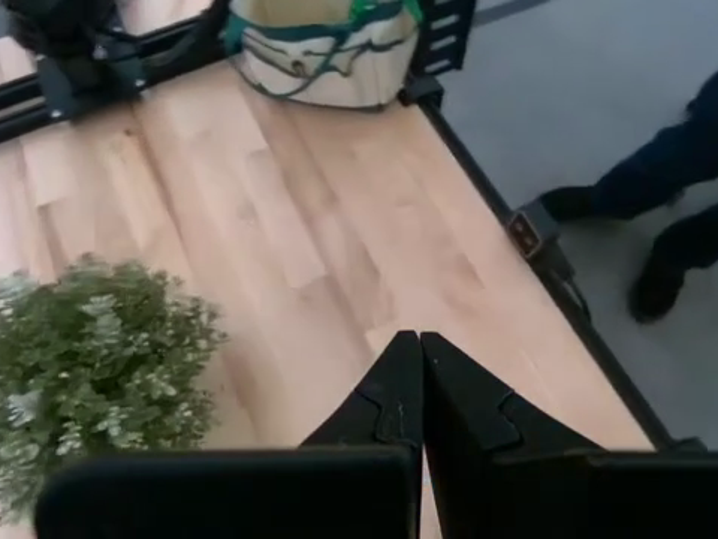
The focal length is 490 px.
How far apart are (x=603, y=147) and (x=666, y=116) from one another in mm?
281

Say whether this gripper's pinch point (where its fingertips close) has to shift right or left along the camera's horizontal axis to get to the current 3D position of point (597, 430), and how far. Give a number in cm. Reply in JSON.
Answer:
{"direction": "right", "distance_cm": 21.6}

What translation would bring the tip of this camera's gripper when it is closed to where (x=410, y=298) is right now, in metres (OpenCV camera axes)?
(0.042, 0.011, 0.409)

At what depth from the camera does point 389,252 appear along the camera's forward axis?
0.542 m

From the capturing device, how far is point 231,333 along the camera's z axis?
512 mm

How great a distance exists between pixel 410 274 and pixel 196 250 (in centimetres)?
24.2

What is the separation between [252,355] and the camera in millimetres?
501

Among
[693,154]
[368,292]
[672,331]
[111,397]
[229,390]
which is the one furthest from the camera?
[672,331]

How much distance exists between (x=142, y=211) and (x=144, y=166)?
0.065 m

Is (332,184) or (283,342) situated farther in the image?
(332,184)

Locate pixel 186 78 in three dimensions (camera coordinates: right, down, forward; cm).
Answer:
(-23.2, -25.7, 66.1)

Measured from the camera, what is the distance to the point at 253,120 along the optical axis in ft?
2.055

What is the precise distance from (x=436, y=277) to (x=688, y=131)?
881 millimetres

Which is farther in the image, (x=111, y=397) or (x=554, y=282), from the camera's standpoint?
(x=554, y=282)

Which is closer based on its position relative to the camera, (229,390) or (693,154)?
(229,390)

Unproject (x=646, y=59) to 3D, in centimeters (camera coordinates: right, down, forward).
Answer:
(106.6, -77.8, 174.6)

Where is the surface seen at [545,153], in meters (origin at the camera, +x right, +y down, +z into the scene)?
(0.620, -0.385, 1.589)

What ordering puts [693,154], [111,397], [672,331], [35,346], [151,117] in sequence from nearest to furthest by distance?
1. [35,346]
2. [111,397]
3. [151,117]
4. [693,154]
5. [672,331]

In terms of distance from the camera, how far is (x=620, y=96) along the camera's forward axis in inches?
66.01

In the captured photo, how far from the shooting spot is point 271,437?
46.6 cm

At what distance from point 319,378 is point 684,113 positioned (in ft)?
5.810

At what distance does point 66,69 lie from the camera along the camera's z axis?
1.961 ft

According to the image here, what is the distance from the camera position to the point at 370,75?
0.553 m

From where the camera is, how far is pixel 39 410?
0.951ft

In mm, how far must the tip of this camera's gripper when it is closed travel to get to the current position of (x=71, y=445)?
271

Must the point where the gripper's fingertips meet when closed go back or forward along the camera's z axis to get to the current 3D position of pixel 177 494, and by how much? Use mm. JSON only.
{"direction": "back", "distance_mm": 73}

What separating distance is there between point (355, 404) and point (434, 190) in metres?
0.521
